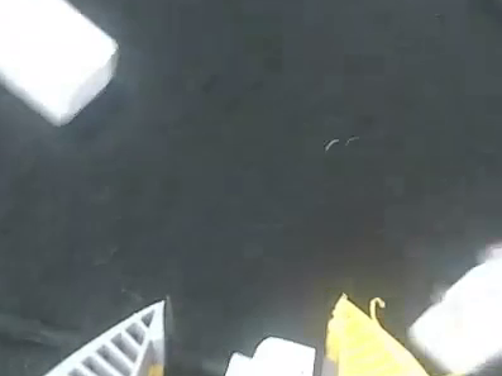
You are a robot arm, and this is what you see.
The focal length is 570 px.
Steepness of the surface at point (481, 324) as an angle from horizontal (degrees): 39
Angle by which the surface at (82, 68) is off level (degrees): 3
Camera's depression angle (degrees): 58
